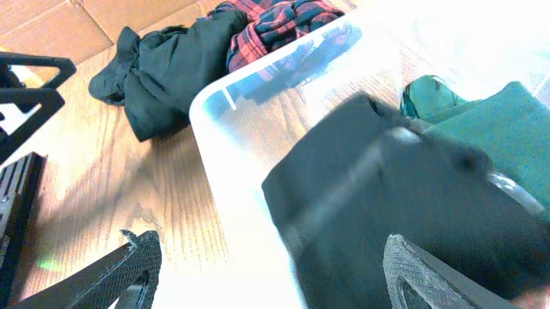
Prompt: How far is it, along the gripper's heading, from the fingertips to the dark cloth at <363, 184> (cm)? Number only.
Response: 6.4

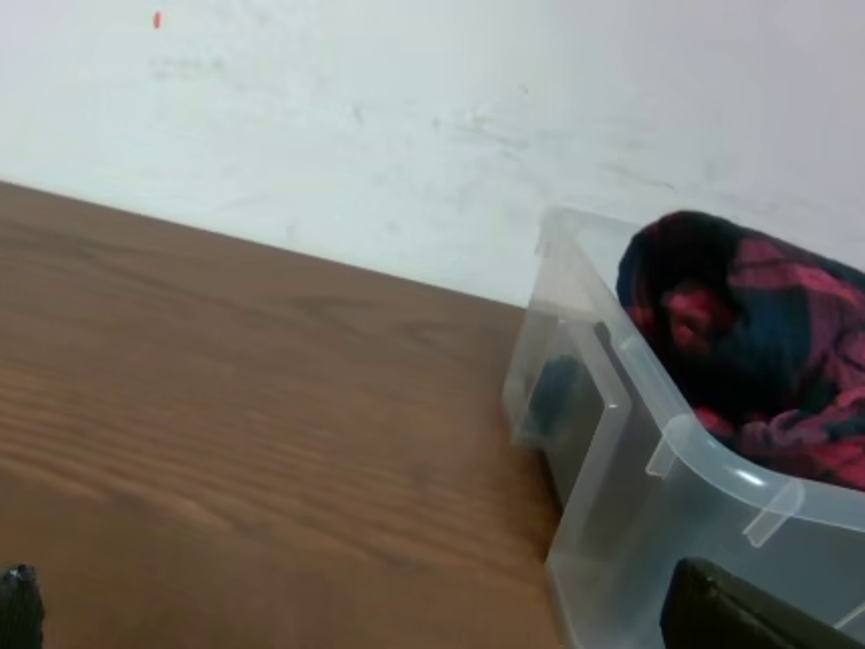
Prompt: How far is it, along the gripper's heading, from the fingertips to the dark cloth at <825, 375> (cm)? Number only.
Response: 13.9

